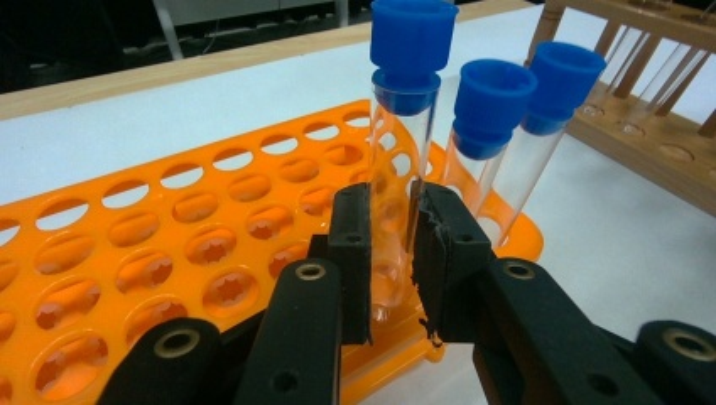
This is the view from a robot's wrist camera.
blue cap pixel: [409, 43]
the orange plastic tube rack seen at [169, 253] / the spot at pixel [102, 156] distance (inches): 6
